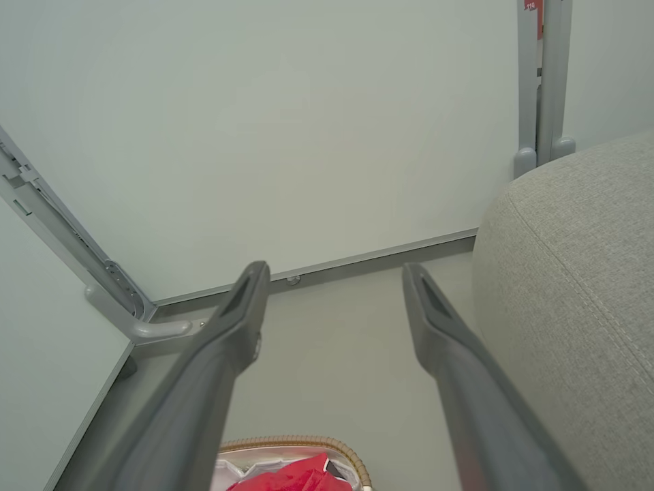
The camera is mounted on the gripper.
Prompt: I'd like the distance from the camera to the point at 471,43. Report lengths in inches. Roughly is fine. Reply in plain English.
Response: The point at 471,43 lies at roughly 21 inches from the camera.

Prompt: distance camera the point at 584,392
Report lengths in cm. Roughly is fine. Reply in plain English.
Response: From the viewpoint of this photo, the point at 584,392 is 23 centimetres away.

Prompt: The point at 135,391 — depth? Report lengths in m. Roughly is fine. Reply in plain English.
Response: In camera coordinates, the point at 135,391 has a depth of 0.77 metres.

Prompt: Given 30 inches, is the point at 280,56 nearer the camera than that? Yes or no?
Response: yes

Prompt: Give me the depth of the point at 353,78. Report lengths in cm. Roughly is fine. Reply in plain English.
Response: From the viewpoint of this photo, the point at 353,78 is 56 centimetres away.

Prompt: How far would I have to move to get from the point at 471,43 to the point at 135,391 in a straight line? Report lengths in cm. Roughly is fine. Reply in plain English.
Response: The 3D distance between the point at 471,43 and the point at 135,391 comes to 99 centimetres.

